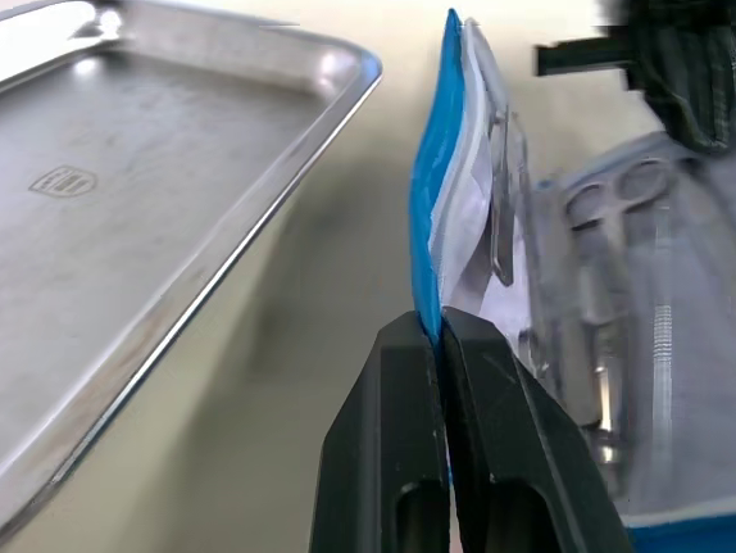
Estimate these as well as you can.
What distance separates the spot at (4, 17) from the camera? Around 25.5 cm.
What's the spatial distance between the spot at (596, 49) and the spot at (410, 365)? The distance is about 20.0 cm.
what is distance of the spot at (162, 273) to the camera The spot at (162, 273) sits about 17.2 cm away.
Which of these two is further from the camera: the spot at (596, 49), the spot at (14, 340)? The spot at (596, 49) is further.
The spot at (159, 222) or the spot at (410, 365), which one's closer? The spot at (410, 365) sits closer.
Find out if the spot at (340, 123) is farther than 40 cm from the camera
Yes or no? No
